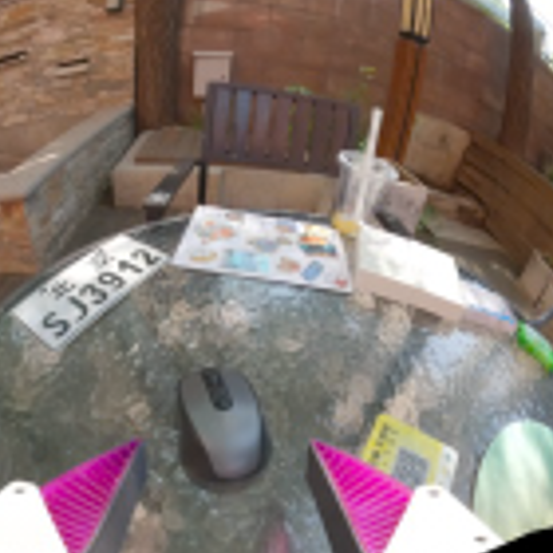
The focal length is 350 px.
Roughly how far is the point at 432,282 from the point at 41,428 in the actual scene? Approximately 440 mm.
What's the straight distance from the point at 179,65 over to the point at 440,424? Approximately 3253 mm.
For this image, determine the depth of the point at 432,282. Approximately 404 mm.
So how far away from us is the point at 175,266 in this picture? Approximately 378 mm.
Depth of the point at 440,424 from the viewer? Approximately 272 mm.
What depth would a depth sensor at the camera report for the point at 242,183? Approximately 2112 mm.
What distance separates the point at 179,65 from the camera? Approximately 2600 mm.
